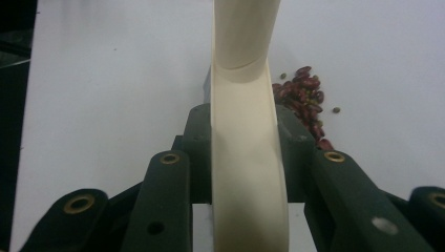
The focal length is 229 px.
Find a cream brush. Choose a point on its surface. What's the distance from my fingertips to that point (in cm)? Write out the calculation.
Where the fingertips would meet: pixel (240, 139), depth ~ 11.2 cm
Cream brush: pixel (247, 136), depth ~ 8.4 cm
Forward = object depth - fingertip depth = 8.4 - 11.2 = -2.8 cm
Right of the fingertips ~ 0.0 cm
Down from the fingertips ~ -0.2 cm
Straight-line distance = sqrt(forward**2 + right**2 + down**2) = sqrt((-2.8)**2 + 0.0**2 + (-0.2)**2) = 2.8 cm
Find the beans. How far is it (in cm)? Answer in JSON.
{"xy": [305, 103], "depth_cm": 18.9}
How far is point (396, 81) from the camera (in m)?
0.199
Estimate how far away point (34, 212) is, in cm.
16.1
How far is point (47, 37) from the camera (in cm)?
26.2
